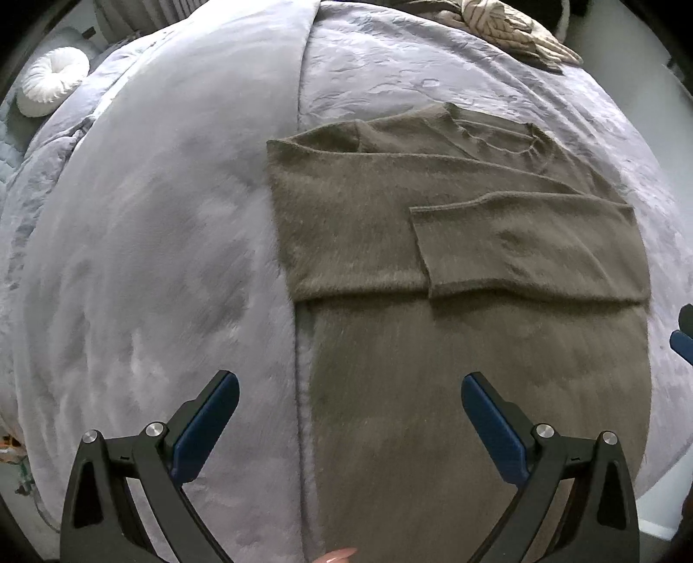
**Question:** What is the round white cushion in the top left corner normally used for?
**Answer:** It is normally used for decorating a seat or bed and for leaning on comfortably.

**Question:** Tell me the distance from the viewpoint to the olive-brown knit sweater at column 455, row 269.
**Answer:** Its depth is about 0.205 m.

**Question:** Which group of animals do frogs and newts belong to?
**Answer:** Amphibians

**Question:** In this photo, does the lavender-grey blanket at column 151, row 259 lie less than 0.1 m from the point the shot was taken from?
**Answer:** nope

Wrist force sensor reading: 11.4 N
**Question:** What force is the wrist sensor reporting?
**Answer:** The wrist sensor is reporting a force of 11.4 N.

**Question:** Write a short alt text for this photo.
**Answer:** A gripper hovers over a brown sweater with folded sleeves laid out on a pale grey-lilac bed.

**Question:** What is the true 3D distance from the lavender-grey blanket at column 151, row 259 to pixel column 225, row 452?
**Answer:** Around 0.179 m.

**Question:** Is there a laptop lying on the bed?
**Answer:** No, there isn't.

